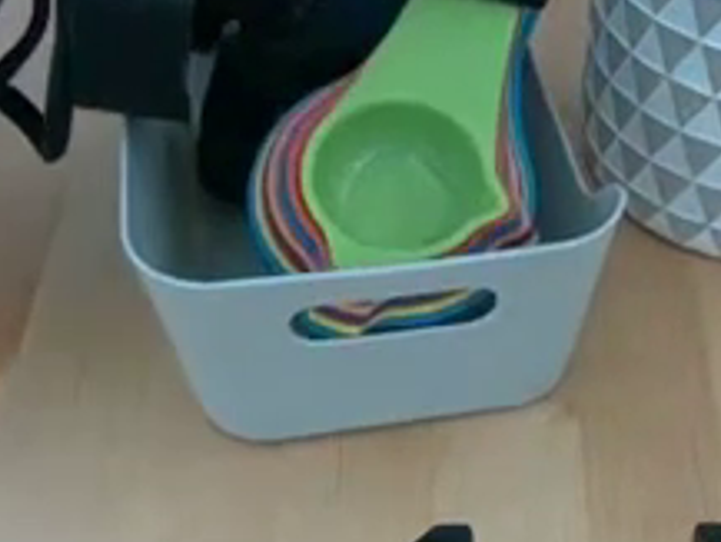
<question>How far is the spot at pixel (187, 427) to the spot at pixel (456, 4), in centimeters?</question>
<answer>15.7 centimeters</answer>
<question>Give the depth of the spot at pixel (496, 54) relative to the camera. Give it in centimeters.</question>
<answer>33.0 centimeters</answer>
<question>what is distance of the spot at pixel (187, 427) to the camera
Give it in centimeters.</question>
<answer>35.2 centimeters</answer>
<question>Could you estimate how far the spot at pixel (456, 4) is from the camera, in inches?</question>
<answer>13.2 inches</answer>
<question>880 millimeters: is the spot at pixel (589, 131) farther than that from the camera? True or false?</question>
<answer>false</answer>
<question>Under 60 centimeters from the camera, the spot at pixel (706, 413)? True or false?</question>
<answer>true</answer>
